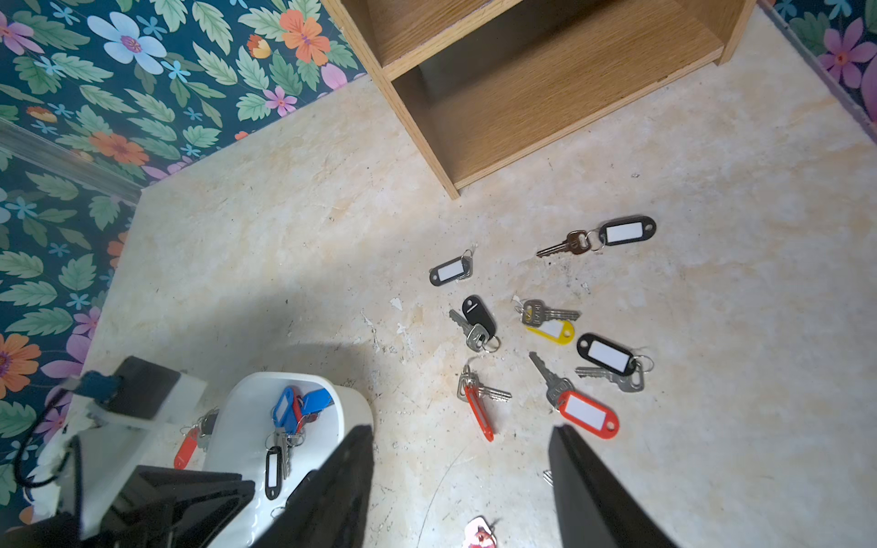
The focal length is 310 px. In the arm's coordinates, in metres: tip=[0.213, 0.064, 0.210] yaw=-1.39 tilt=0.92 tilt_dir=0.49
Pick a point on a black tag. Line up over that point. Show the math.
Black tag: pixel (476, 313)
Spot straight below the gripper: (539, 419)
Error right in the picture ≈ -0.054 m
Error up in the picture ≈ 0.093 m
Picture right, in the arm's axes = (cos(yaw), sin(yaw)) = (cos(-1.39), sin(-1.39)) = (0.180, -0.984)
Picture up, in the arm's axes = (-sin(yaw), cos(yaw)) = (0.984, 0.180)
Move = error right · picture right + error up · picture up = -0.054 · (0.180, -0.984) + 0.093 · (0.984, 0.180) = (0.082, 0.070) m
New position = tip + move = (0.213, 0.064) + (0.082, 0.070) = (0.295, 0.134) m
Distance to move = √(0.082² + 0.070²) = 0.108 m
Lined up already (within 0.02 m)? 0.108 ≥ 0.02, so no
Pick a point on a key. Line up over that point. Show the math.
Key: pixel (537, 313)
Spot straight below the gripper: (539, 419)
Error right in the picture ≈ 0.006 m
Error up in the picture ≈ 0.088 m
Picture right, in the arm's axes = (cos(yaw), sin(yaw)) = (cos(-1.39), sin(-1.39)) = (0.180, -0.984)
Picture up, in the arm's axes = (-sin(yaw), cos(yaw)) = (0.984, 0.180)
Move = error right · picture right + error up · picture up = 0.006 · (0.180, -0.984) + 0.088 · (0.984, 0.180) = (0.088, 0.010) m
New position = tip + move = (0.213, 0.064) + (0.088, 0.010) = (0.301, 0.074) m
Distance to move = √(0.088² + 0.010²) = 0.089 m
Lined up already (within 0.02 m)? 0.089 ≥ 0.02, so no
